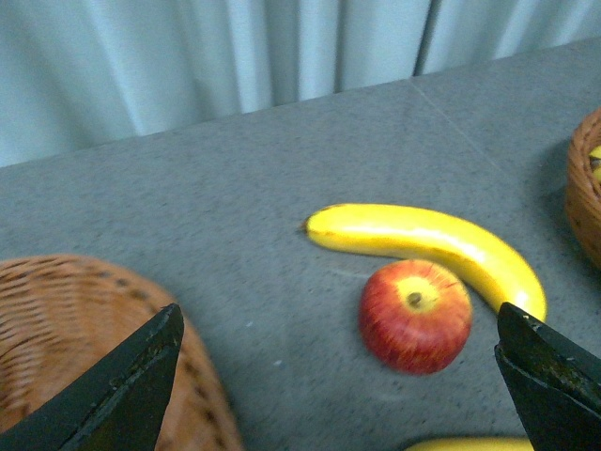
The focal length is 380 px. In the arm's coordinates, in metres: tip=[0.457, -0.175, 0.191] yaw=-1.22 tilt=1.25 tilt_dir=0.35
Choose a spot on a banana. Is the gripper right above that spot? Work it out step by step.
Banana: pixel (372, 229)
Where the gripper would land: (312, 448)
Offset right in the picture ≈ 0.047 m
Offset up in the picture ≈ 0.143 m
Picture right, in the arm's axes = (cos(yaw), sin(yaw)) = (cos(-1.22), sin(-1.22)) = (0.344, -0.939)
Picture up, in the arm's axes = (-sin(yaw), cos(yaw)) = (0.939, 0.344)
Move = offset right * picture right + offset up * picture up = 0.047 * (0.344, -0.939) + 0.143 * (0.939, 0.344) = (0.150, 0.005) m
Target = tip + move = (0.457, -0.175) + (0.150, 0.005) = (0.607, -0.170) m
Distance to move = sqrt(0.150^2 + 0.005^2) = 0.150 m
Lined up (within 0.02 m)? 0.150 >= 0.02, so no
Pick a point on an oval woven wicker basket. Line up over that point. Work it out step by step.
Oval woven wicker basket: pixel (69, 307)
Where the gripper would land: (312, 448)
Offset right in the picture ≈ -0.154 m
Offset up in the picture ≈ 0.068 m
Picture right, in the arm's axes = (cos(yaw), sin(yaw)) = (cos(-1.22), sin(-1.22)) = (0.344, -0.939)
Picture up, in the arm's axes = (-sin(yaw), cos(yaw)) = (0.939, 0.344)
Move = offset right * picture right + offset up * picture up = -0.154 * (0.344, -0.939) + 0.068 * (0.939, 0.344) = (0.011, 0.168) m
Target = tip + move = (0.457, -0.175) + (0.011, 0.168) = (0.468, -0.007) m
Distance to move = sqrt(0.011^2 + 0.168^2) = 0.168 m
Lined up before the move (within 0.02 m)? 0.168 >= 0.02, so no
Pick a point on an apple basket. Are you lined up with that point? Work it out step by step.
Apple basket: pixel (583, 190)
Where the gripper would land: (312, 448)
Offset right in the picture ≈ 0.208 m
Offset up in the picture ≈ 0.160 m
Picture right, in the arm's axes = (cos(yaw), sin(yaw)) = (cos(-1.22), sin(-1.22)) = (0.344, -0.939)
Picture up, in the arm's axes = (-sin(yaw), cos(yaw)) = (0.939, 0.344)
Move = offset right * picture right + offset up * picture up = 0.208 * (0.344, -0.939) + 0.160 * (0.939, 0.344) = (0.222, -0.140) m
Target = tip + move = (0.457, -0.175) + (0.222, -0.140) = (0.679, -0.315) m
Distance to move = sqrt(0.222^2 + (-0.140)^2) = 0.262 m
Lined up (within 0.02 m)? 0.262 >= 0.02, so no
